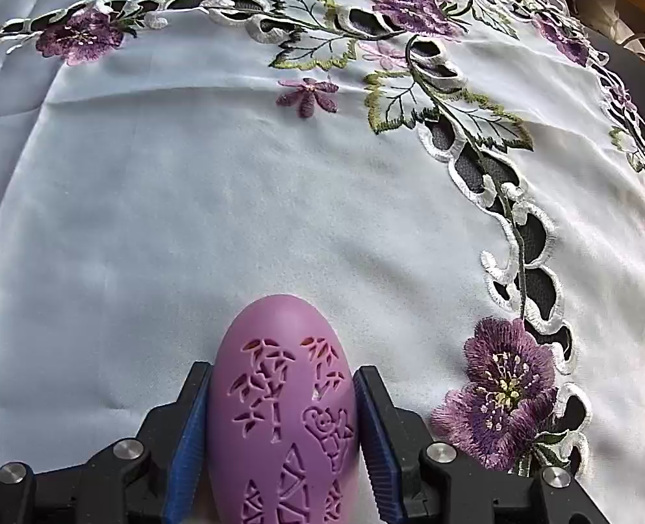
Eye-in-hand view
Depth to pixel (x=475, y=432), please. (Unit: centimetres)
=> Its depth is about 12.0 cm.
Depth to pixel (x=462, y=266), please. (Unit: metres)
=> Pixel (x=462, y=266) sits about 0.148 m away.
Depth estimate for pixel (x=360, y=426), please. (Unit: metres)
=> It's 0.105 m away.
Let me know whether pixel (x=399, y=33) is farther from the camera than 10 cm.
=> yep
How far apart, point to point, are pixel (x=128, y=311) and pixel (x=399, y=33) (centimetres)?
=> Best guess: 20.5 cm.
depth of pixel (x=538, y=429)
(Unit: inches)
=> The camera is 4.9 in from pixel (x=538, y=429).
